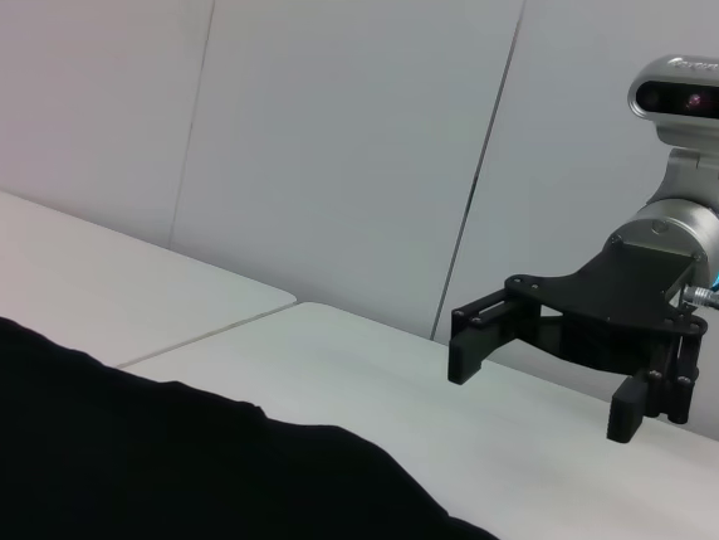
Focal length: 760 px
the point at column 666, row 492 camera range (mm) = 648
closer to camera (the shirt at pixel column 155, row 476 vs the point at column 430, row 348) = shirt at pixel column 155, row 476
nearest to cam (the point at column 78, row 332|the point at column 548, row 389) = point at column 78, row 332
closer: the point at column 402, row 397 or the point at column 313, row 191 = point at column 402, row 397
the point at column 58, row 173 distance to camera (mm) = 1074
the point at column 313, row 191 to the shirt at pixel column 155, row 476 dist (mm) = 544
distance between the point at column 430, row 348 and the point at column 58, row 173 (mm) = 580
